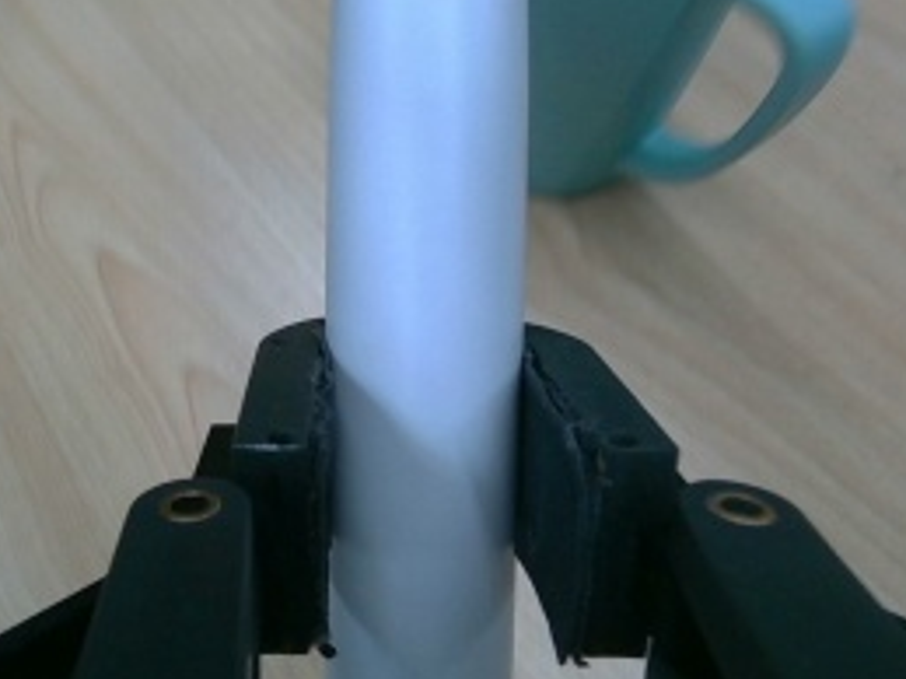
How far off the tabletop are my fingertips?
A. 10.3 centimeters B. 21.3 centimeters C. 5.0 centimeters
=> A
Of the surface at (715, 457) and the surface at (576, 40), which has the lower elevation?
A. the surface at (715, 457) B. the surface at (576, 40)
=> A
